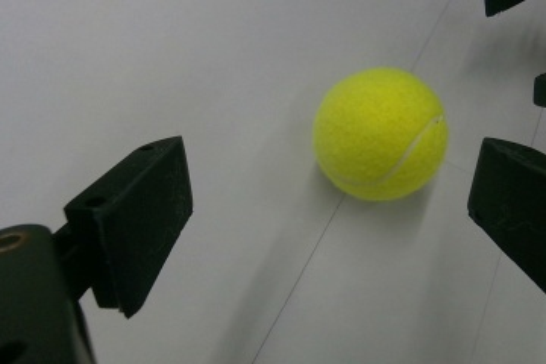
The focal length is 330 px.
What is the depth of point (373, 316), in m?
0.165
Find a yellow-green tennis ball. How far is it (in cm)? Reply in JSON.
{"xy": [379, 122], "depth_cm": 14.0}
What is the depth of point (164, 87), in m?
0.213
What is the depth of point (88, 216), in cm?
6.3
